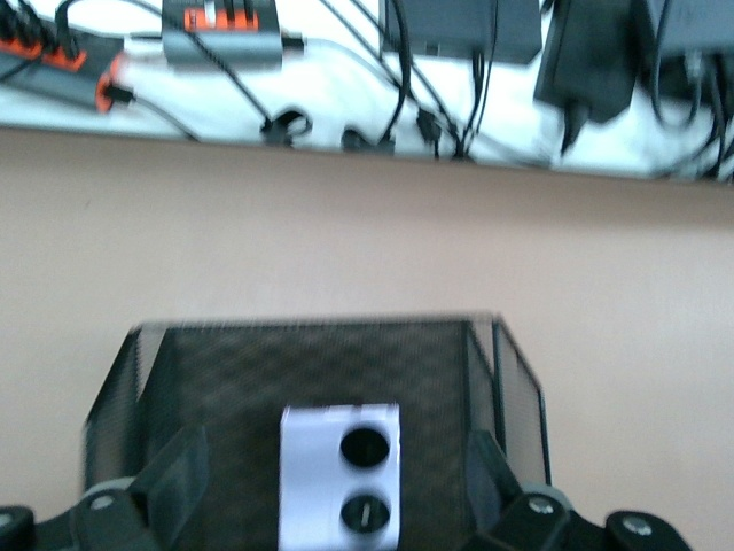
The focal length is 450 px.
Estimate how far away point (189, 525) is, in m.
0.33
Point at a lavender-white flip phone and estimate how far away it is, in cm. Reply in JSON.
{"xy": [341, 473], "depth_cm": 27.2}
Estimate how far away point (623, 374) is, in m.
0.41
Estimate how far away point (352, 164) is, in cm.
39.2
